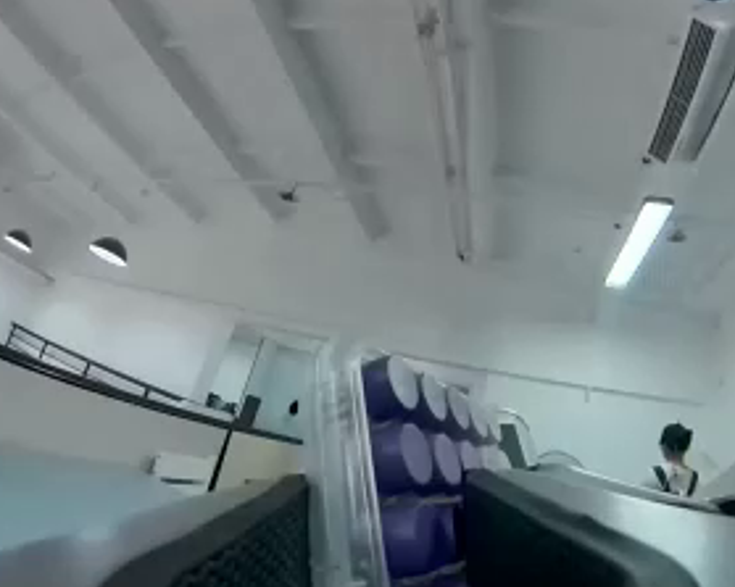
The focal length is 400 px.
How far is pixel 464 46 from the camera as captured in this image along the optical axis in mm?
2083

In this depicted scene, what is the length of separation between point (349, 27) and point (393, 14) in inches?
14.00

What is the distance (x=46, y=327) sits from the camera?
19.110ft

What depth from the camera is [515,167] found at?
10.195 feet

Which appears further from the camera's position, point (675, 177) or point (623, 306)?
point (623, 306)

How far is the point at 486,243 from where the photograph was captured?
4096 millimetres

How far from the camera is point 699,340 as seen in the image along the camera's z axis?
343.0 centimetres

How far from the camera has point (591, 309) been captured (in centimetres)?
391.8

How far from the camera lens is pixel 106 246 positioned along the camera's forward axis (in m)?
4.25

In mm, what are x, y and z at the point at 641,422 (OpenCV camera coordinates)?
(2690, 1303, 3353)

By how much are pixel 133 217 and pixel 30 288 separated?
8.682ft

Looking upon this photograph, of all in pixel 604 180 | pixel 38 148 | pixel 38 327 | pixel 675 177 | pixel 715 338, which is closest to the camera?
pixel 675 177

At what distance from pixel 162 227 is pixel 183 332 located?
1948 mm

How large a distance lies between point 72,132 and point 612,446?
23.750 feet

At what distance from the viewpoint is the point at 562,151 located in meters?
2.77

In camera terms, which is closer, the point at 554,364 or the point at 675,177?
the point at 675,177

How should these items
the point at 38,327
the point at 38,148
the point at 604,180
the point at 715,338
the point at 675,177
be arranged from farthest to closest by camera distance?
the point at 38,327, the point at 38,148, the point at 715,338, the point at 604,180, the point at 675,177

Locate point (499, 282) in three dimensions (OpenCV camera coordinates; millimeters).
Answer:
(1485, -115, 4335)

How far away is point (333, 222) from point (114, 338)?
369.3 cm

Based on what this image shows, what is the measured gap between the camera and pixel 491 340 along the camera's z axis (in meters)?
4.11

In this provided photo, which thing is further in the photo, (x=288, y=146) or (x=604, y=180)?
(x=288, y=146)

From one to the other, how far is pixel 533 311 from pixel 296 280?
288.0 cm

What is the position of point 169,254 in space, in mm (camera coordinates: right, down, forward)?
(-3017, -589, 5724)
